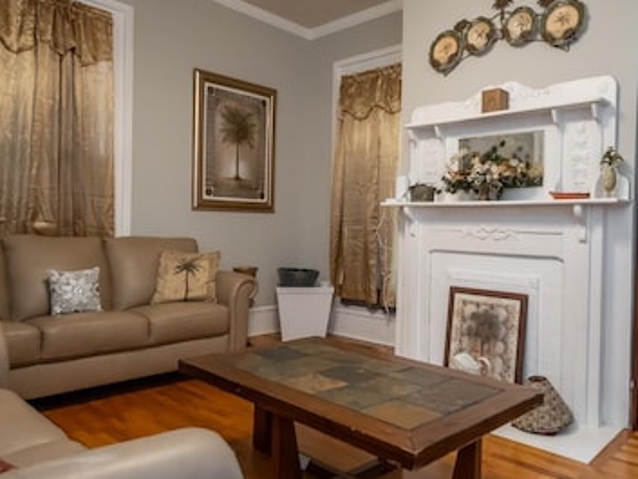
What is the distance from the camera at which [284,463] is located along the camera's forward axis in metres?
1.87

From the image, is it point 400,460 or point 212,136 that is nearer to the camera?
point 400,460

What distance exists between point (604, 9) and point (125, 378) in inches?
139

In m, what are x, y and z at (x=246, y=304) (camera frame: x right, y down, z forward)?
(-0.50, 0.47, 3.76)

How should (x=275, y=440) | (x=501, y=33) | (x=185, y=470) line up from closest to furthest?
(x=185, y=470) < (x=275, y=440) < (x=501, y=33)

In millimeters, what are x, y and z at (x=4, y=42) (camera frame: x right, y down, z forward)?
(-1968, -1254, 3481)

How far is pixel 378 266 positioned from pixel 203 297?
156 cm

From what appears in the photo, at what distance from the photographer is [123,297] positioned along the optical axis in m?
3.71

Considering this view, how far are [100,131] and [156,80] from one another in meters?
0.62

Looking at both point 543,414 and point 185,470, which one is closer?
point 185,470

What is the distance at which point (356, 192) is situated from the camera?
15.4 ft

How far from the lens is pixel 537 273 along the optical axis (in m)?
2.84

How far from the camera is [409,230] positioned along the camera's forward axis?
3.54m

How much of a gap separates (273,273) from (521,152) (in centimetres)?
280

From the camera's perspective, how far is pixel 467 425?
1459 mm

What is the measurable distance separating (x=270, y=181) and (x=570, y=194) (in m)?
2.94

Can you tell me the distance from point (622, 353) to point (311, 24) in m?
4.04

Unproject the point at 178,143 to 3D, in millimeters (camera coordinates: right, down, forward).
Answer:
(-1123, -786, 4318)

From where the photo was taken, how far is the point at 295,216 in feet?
17.1

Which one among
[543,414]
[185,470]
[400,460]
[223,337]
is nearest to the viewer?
[185,470]

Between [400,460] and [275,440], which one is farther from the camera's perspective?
[275,440]

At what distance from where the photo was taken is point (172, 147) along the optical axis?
4291 mm

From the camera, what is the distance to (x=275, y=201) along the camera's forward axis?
4.99 m
